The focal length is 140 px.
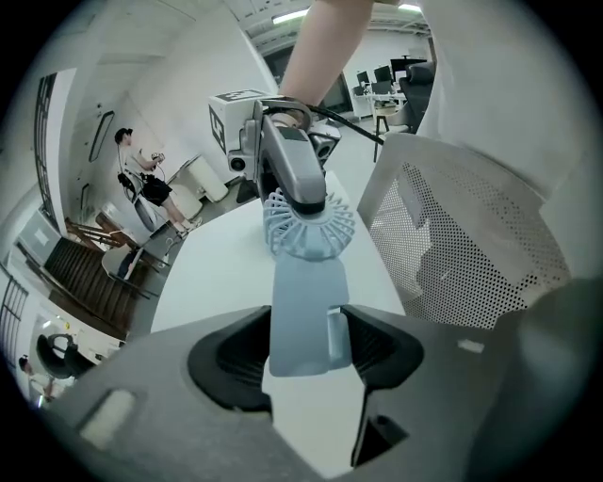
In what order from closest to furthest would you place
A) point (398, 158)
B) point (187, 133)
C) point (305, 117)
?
point (305, 117) < point (398, 158) < point (187, 133)

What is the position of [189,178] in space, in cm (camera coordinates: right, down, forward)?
(-182.8, -93.1, 182.3)

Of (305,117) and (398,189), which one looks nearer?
(305,117)

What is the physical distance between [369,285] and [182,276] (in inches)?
18.53

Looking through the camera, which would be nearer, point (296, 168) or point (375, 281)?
point (296, 168)

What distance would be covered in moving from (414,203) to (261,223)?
310 mm

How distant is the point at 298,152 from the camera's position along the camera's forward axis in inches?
3.65

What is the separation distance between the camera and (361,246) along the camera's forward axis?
20.9 centimetres

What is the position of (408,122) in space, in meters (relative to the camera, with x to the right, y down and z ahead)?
(1.082, -1.177, 1.025)

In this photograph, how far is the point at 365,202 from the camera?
0.229 m

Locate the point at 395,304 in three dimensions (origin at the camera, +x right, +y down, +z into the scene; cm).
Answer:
(11.2, 8.4, 14.7)

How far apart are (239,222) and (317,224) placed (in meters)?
0.343

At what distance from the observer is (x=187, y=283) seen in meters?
0.302

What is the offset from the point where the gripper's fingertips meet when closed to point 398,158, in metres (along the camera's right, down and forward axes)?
(0.126, -0.164, 0.055)

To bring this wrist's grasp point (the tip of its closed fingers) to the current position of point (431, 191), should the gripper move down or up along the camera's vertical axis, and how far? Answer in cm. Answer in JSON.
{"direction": "up", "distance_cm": 10.8}

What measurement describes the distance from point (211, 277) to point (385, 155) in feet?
1.353

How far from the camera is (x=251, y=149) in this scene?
134 mm

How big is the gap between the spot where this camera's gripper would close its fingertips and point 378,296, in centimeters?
10.2

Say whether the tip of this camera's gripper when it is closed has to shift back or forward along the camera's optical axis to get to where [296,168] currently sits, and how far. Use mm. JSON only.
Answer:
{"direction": "back", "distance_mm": 23}

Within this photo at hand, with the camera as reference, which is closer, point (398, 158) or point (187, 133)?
point (398, 158)

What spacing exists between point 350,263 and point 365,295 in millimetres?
51

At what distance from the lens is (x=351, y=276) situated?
18.7 cm

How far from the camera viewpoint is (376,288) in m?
0.165

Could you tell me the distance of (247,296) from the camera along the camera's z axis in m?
0.224

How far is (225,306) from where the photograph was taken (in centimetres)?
22.5

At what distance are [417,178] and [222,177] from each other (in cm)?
268.2

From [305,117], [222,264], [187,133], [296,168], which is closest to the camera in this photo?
[296,168]
